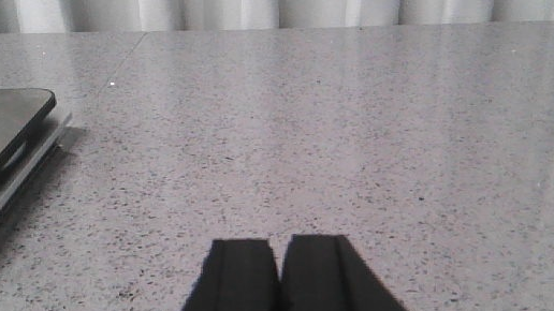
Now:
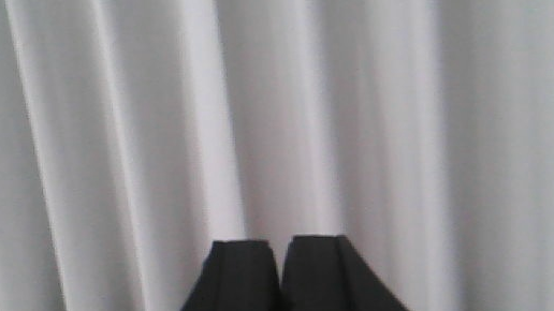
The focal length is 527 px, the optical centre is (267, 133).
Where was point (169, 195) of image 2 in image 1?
out of view
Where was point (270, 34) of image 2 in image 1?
out of view
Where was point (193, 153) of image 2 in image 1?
out of view
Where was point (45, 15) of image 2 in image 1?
out of view
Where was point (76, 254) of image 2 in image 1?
out of view
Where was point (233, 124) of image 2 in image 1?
out of view
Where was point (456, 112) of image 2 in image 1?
out of view
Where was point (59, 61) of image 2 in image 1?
out of view
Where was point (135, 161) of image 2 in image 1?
out of view
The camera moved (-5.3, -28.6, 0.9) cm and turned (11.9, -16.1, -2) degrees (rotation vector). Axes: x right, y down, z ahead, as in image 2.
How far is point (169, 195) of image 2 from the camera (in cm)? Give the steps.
Match in image 1: out of view, so can't triangulate
Estimated depth ≈ 71.9 cm
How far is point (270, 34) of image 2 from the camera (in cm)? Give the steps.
Match in image 1: out of view, so can't triangulate
Estimated depth ≈ 64.1 cm
